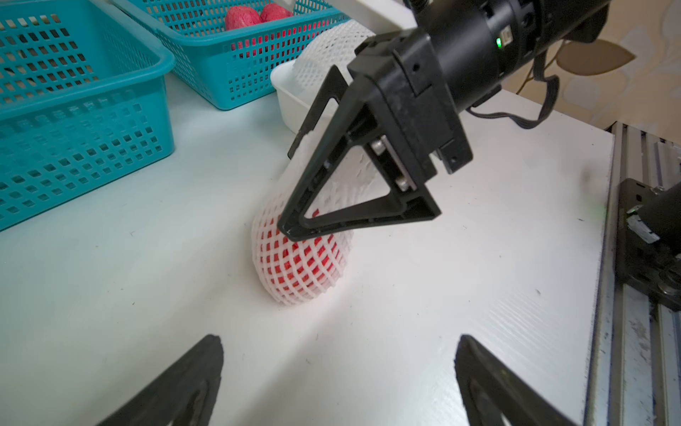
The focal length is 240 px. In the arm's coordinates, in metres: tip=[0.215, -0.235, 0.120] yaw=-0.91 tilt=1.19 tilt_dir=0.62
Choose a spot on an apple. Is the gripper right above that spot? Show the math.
Apple: at (295, 258)
Where the gripper would land: (324, 387)
Error right in the picture ≈ -0.027 m
Error up in the picture ≈ 0.066 m
Picture right, in the arm's axes = (cos(yaw), sin(yaw)) = (cos(-0.91), sin(-0.91)) = (0.614, -0.790)
Picture up, in the arm's axes = (-sin(yaw), cos(yaw)) = (0.790, 0.614)
Move = error right × picture right + error up × picture up = -0.027 × (0.614, -0.790) + 0.066 × (0.790, 0.614) = (0.036, 0.062) m
Goal = tip + move = (0.215, -0.235) + (0.036, 0.062) = (0.251, -0.173) m
Distance to move = √(0.036² + 0.062²) = 0.072 m
Lined up (within 0.02 m)? 0.072 ≥ 0.02, so no
